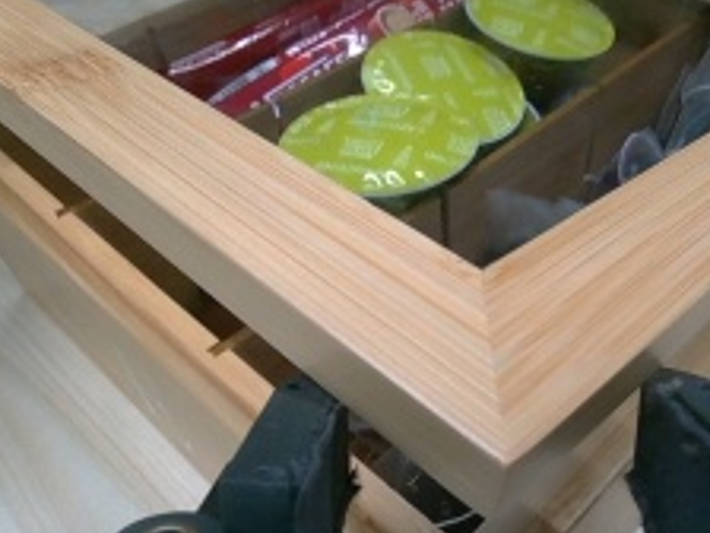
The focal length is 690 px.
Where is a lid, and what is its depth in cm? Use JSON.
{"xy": [426, 65], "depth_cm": 22.1}
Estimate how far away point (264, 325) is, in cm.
9.8
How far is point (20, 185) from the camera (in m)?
0.185
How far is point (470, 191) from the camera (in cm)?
18.5
